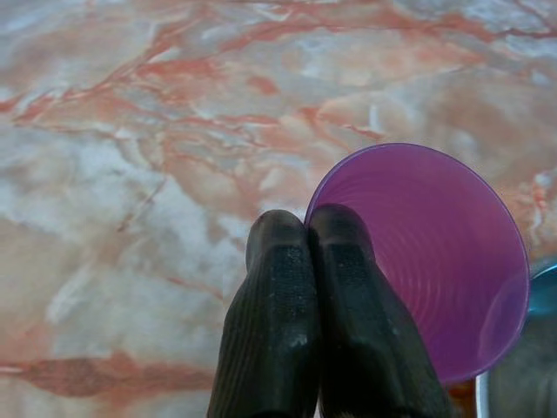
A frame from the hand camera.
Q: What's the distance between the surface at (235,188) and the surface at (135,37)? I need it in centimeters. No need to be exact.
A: Best guess: 18 centimeters.
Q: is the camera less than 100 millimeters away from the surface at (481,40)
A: No
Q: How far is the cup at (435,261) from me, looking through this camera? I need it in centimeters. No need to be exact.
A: It's roughly 14 centimeters from the lens.
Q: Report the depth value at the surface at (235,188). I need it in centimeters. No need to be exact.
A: That's 22 centimeters.
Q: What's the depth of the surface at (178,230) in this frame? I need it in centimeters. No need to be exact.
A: Its depth is about 20 centimeters.
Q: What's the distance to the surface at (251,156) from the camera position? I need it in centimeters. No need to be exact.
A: Looks like 24 centimeters.
